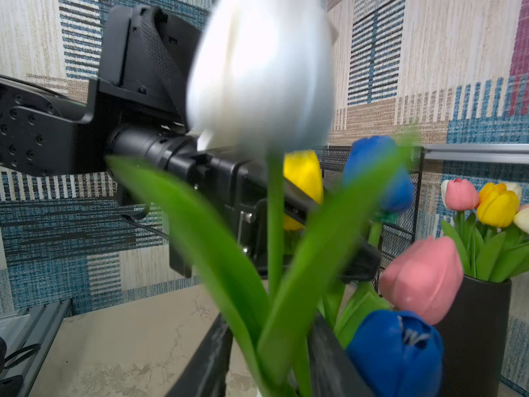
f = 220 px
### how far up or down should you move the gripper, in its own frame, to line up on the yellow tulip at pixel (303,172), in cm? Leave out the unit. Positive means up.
+4.5

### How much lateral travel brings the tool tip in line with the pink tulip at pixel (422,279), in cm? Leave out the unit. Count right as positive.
+7.4

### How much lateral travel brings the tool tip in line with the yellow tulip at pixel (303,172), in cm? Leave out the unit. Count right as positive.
+1.9

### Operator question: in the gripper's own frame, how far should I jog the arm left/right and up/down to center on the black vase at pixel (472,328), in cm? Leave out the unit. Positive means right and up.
+28.2, -20.3

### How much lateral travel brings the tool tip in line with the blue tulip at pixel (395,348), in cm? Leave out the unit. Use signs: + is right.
+4.7

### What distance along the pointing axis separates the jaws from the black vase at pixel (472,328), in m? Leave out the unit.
0.133

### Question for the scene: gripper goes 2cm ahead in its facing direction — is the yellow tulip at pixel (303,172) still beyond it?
Yes

